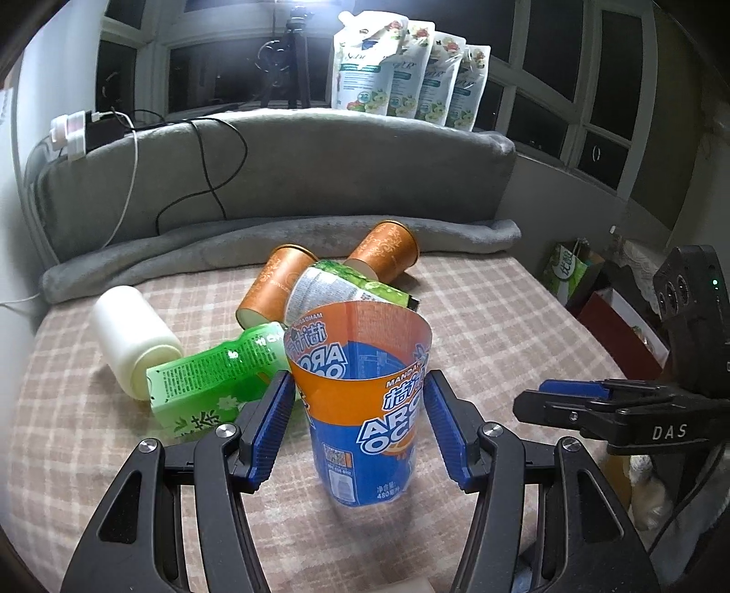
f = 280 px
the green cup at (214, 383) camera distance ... 169mm
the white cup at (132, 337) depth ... 167mm
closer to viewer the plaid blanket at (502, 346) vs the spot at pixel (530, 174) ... the plaid blanket at (502, 346)
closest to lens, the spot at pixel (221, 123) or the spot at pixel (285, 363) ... the spot at pixel (285, 363)
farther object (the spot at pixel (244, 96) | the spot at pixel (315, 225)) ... the spot at pixel (244, 96)
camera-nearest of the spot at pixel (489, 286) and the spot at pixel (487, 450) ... the spot at pixel (487, 450)
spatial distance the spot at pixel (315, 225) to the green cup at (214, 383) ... 261mm
